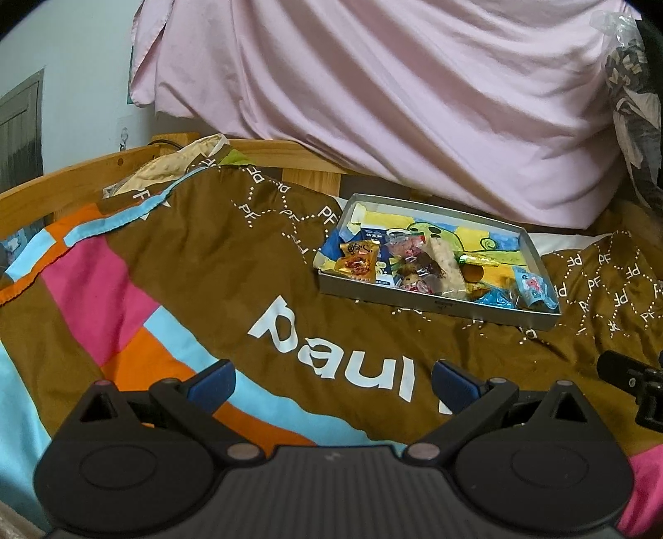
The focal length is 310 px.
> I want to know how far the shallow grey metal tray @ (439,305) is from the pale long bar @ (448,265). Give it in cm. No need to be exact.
7 centimetres.
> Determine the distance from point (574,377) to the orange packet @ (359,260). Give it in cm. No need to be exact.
33 centimetres.
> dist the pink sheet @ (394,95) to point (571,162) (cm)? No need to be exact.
45 centimetres.
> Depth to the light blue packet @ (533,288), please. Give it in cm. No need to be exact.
37 centimetres.
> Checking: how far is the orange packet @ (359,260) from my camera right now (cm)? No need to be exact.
44 centimetres.
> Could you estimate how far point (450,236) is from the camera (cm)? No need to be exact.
53 centimetres.
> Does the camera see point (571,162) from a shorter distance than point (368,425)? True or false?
False.
